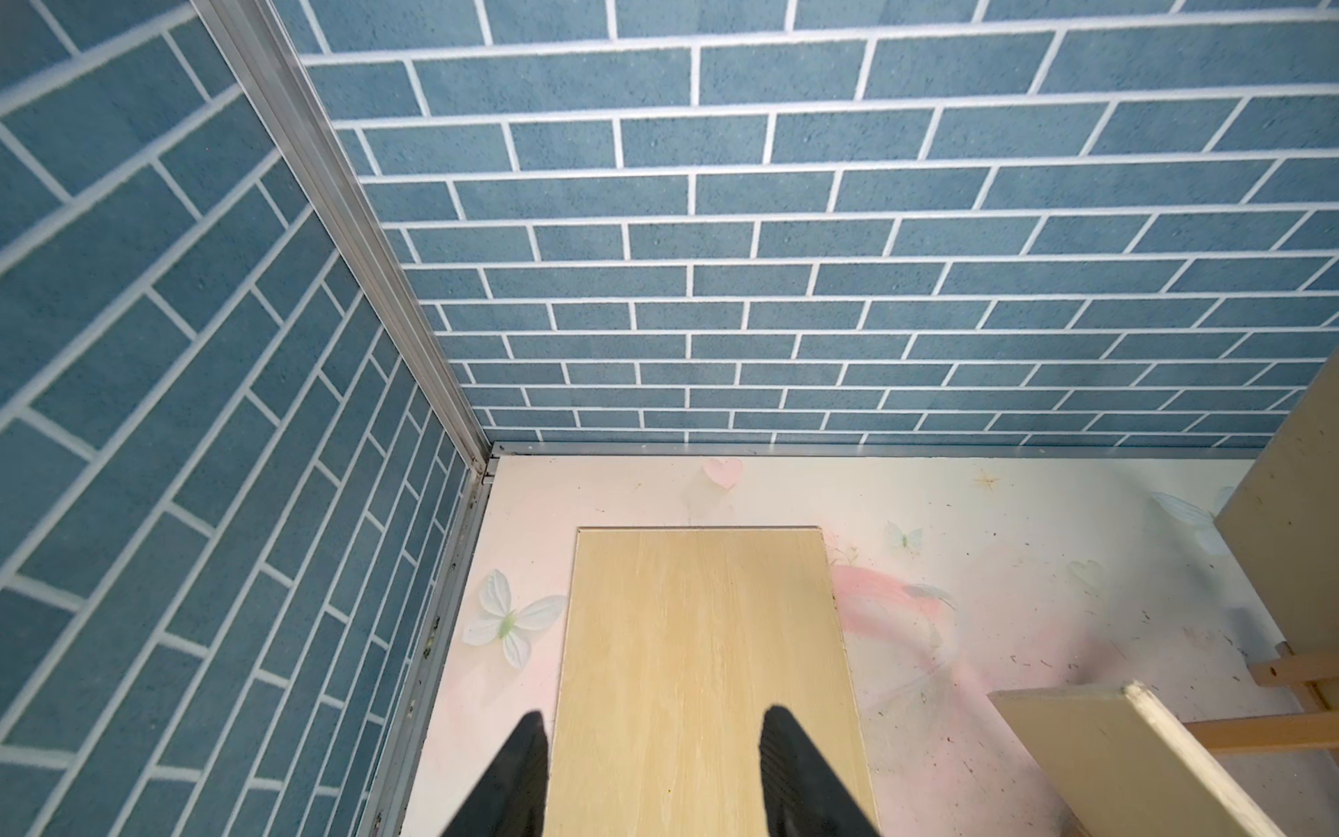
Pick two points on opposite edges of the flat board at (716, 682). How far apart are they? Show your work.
Real span ≈ 30.1 cm
Opposite edges: (558, 682), (851, 682)
Span in the image = 851 - 558 = 293 px
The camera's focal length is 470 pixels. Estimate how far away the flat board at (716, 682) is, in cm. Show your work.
Depth = focal length × real span / span in the image = 470 × 30.1 / 293 = 48.3 cm
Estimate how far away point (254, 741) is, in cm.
34.8
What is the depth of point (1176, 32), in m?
0.316
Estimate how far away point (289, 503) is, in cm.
38.2
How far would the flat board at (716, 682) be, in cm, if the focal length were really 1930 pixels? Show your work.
Depth = focal length × real span / span in the image = 1930 × 30.1 / 293 = 198.3 cm
